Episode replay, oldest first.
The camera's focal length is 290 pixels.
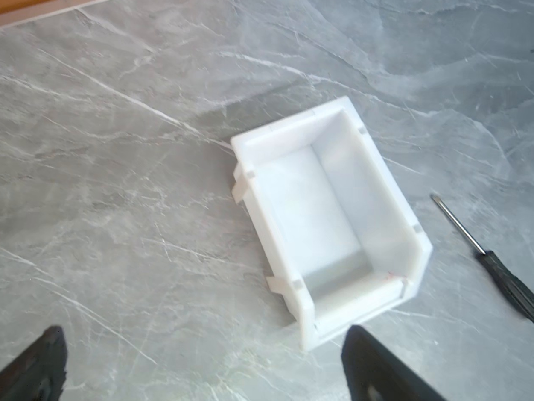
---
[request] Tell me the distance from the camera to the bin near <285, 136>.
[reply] 281mm
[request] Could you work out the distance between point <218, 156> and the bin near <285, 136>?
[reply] 87mm
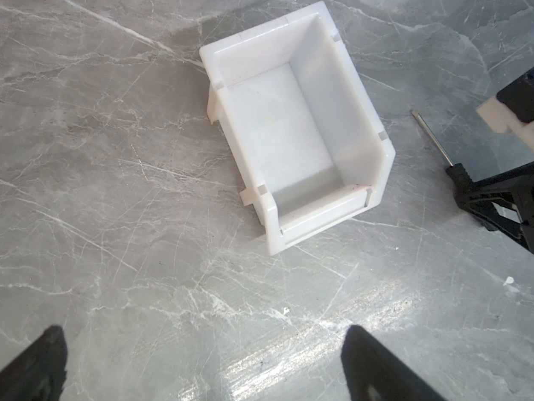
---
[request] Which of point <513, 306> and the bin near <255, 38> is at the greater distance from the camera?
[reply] point <513, 306>
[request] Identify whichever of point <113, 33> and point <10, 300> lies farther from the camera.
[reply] point <113, 33>
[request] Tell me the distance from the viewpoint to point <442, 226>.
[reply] 357mm
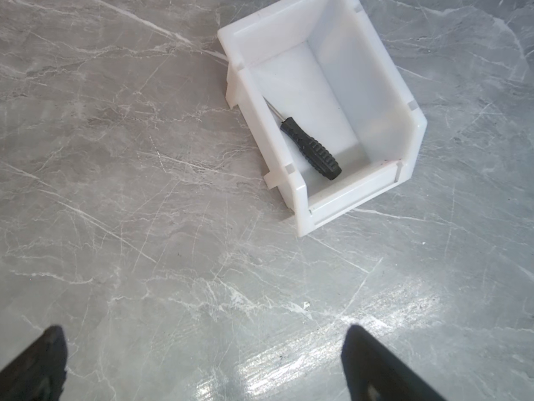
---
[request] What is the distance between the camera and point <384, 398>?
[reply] 89mm
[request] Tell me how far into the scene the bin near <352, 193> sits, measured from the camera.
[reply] 280mm
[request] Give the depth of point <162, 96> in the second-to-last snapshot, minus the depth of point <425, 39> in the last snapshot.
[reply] -59mm
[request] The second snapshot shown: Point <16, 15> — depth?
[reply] 258mm
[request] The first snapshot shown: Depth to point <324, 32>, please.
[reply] 398mm
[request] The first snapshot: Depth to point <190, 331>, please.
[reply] 278mm
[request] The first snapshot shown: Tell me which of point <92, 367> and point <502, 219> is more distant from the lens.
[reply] point <502, 219>
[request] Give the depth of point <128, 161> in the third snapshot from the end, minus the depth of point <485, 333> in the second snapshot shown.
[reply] -61mm
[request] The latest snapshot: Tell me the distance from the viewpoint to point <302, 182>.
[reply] 239mm
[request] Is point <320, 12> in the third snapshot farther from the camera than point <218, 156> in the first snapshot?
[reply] no
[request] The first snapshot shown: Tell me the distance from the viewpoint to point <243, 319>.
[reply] 293mm
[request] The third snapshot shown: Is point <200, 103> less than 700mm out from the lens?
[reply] yes
